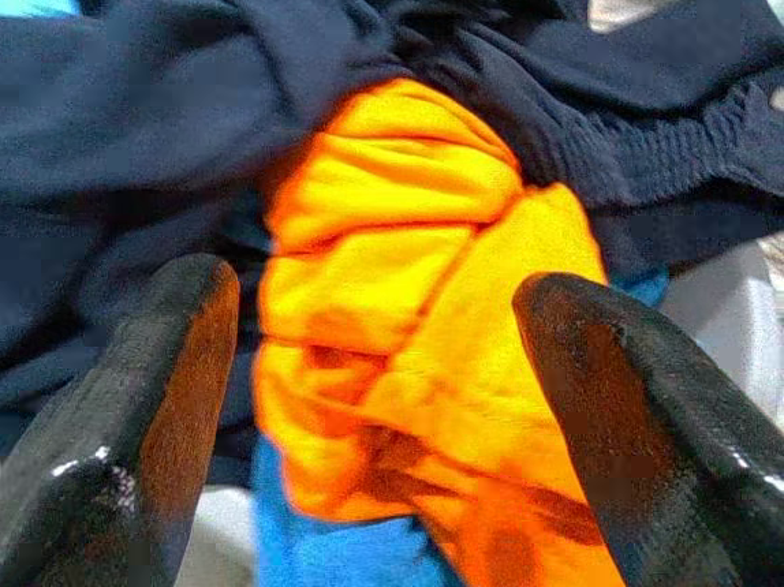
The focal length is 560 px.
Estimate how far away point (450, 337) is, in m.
0.16
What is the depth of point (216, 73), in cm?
16.6
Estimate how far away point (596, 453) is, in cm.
8.0
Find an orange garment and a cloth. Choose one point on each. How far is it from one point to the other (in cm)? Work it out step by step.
Orange garment: at (399, 402), depth ~ 14.7 cm
Cloth: at (309, 552), depth ~ 15.1 cm
Offset across the image ~ 4.8 cm
Depth offset = 15.1 - 14.7 = 0.4 cm
Straight-line distance = sqrt(offset across the image**2 + depth offset**2) = sqrt(4.8**2 + 0.4**2) = 4.8 cm
